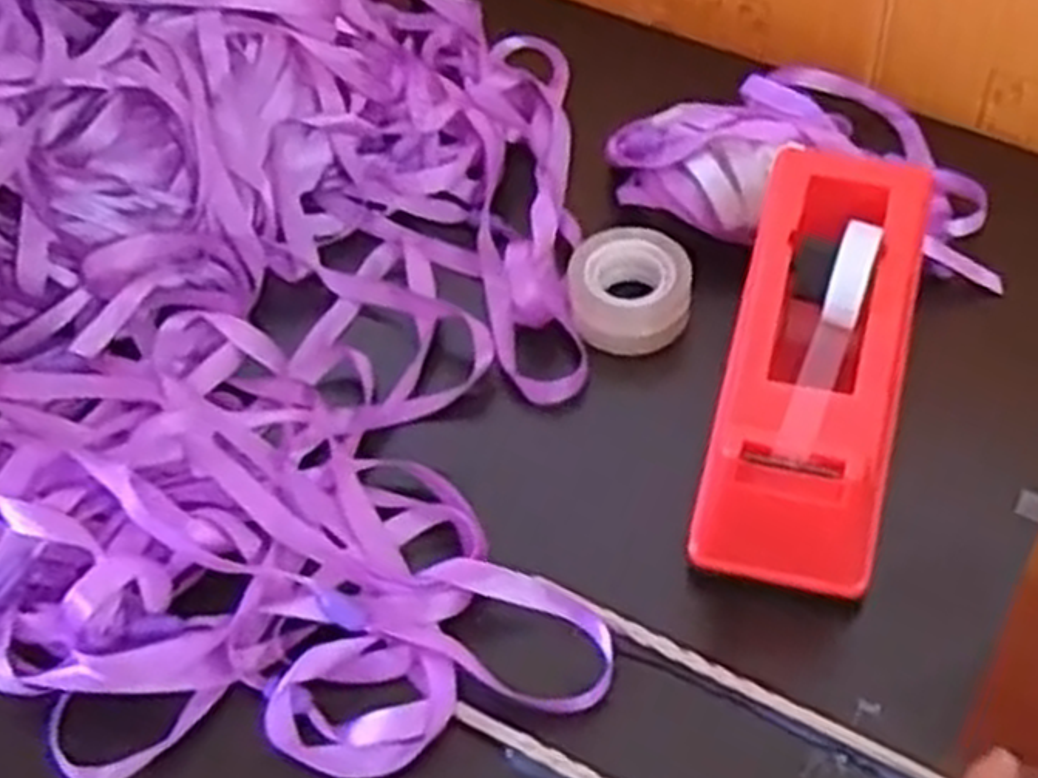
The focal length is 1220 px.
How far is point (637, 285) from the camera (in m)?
0.468
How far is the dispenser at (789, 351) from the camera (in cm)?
42.4
